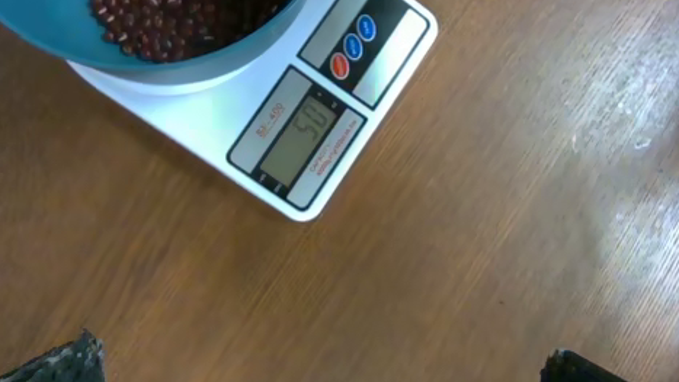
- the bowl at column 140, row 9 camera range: 0.254 metres
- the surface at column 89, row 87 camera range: 0.291 metres
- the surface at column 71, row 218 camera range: 0.279 metres
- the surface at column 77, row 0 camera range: 0.251 metres
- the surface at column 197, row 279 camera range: 0.279 metres
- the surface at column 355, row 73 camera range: 0.284 metres
